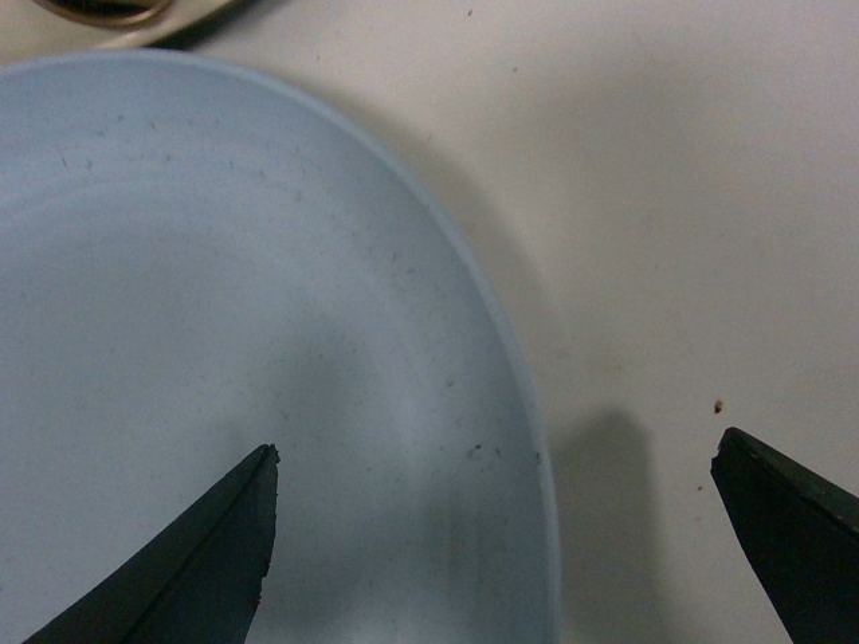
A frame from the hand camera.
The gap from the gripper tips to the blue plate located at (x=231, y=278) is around 7.6 centimetres.
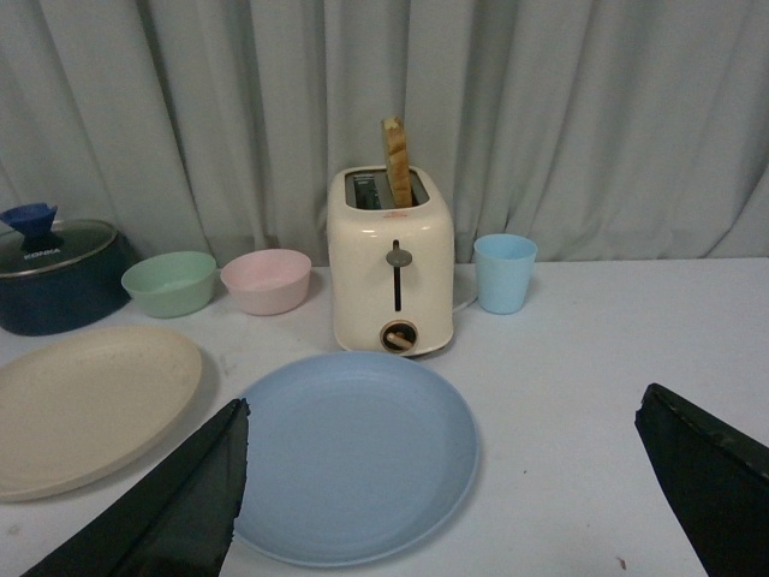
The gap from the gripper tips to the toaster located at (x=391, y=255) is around 34.9 centimetres.
